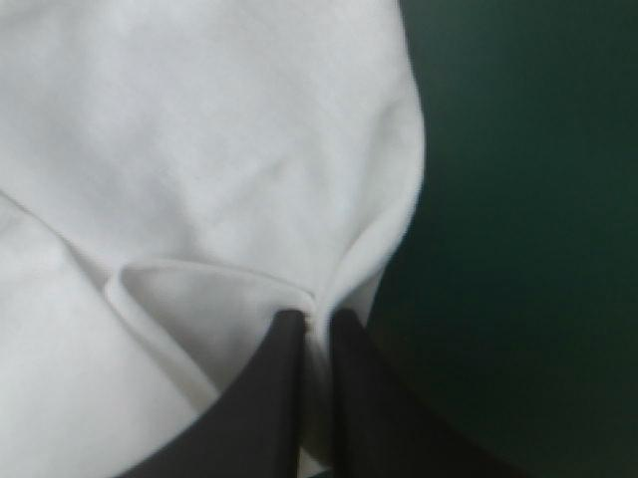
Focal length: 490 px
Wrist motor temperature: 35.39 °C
(1) Is the spot at x=200, y=149 less than 50 mm out from the lens?
Solution: no
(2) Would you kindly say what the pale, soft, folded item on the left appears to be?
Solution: A piece of cloth
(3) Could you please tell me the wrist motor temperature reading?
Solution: 35.39 °C
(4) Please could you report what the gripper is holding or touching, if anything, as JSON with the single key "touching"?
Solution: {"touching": "white fabric"}
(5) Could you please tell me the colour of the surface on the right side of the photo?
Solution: Dark green
(6) Quick one: depth of point x=519, y=30? No need to be exact.
Solution: Looks like 107 mm.
